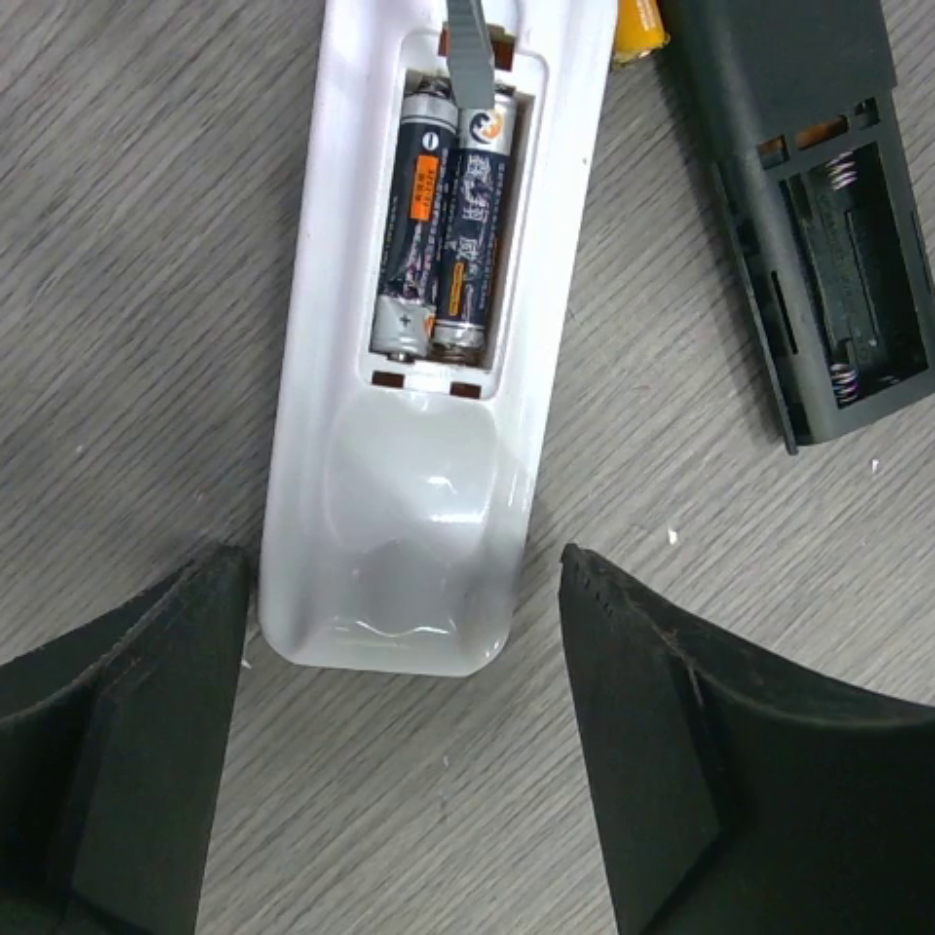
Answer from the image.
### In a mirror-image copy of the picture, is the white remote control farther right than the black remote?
yes

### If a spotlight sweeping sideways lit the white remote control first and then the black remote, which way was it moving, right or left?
right

